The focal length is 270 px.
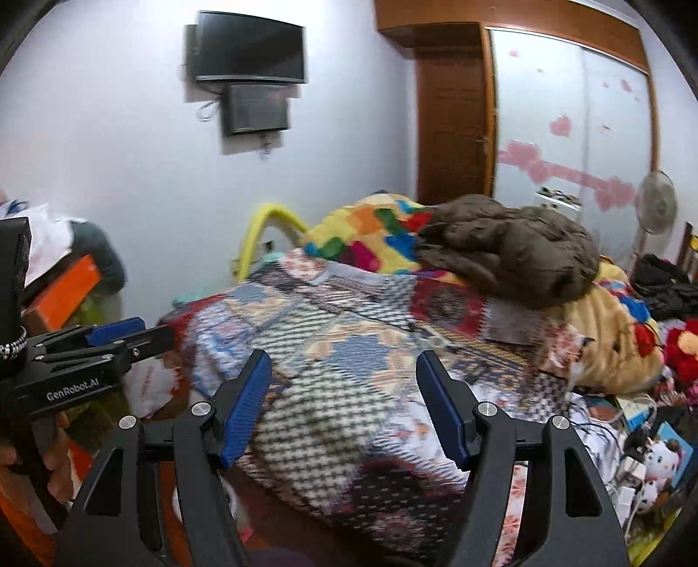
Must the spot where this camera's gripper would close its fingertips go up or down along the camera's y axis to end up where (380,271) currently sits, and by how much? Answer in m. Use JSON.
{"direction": "up", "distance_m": 0.090}

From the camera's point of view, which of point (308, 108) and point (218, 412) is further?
point (308, 108)

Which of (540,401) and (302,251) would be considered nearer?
(540,401)

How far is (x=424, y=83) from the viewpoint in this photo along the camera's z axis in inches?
85.93

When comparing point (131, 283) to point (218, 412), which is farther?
point (131, 283)

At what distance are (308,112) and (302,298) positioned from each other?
1422mm

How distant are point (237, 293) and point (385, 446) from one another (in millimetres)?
546

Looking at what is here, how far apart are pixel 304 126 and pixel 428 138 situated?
168.6 cm

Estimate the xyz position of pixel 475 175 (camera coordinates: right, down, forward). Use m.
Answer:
(1.410, -1.191, 2.391)

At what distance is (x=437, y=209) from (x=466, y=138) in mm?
2154

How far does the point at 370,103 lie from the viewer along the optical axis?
6.358 ft

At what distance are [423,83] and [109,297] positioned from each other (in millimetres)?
3262

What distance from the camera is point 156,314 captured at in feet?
3.69

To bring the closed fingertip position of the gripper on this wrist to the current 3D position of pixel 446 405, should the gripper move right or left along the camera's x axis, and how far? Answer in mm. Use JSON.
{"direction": "right", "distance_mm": 35}

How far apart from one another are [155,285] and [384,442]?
4.060ft

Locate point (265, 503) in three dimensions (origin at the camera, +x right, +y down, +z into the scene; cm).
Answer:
(-23.0, 65.0, 59.8)

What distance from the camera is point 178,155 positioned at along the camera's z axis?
97.5 cm

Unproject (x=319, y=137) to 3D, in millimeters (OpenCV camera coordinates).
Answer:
(-145, -1043, 1648)

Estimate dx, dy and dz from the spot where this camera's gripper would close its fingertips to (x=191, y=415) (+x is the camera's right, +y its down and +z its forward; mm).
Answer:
(-49, 4, -60)

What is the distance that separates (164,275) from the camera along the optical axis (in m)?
1.12

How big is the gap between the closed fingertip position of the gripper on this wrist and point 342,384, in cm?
37.4

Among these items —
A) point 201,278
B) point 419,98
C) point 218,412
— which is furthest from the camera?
point 419,98

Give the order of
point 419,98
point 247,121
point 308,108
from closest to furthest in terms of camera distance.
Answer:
point 247,121, point 308,108, point 419,98

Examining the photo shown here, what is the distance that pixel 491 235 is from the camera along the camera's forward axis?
1.903ft

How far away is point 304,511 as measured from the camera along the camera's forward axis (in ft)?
1.23

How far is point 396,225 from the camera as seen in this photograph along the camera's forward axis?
103.0 cm

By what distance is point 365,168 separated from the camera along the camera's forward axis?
7.100ft
